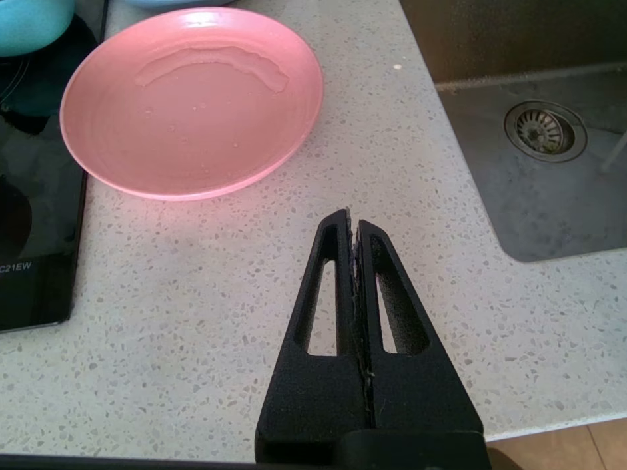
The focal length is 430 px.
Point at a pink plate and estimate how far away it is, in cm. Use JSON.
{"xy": [194, 94], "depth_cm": 37.1}
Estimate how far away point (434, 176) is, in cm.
31.8
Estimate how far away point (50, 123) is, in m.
0.360
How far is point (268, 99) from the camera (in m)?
0.358
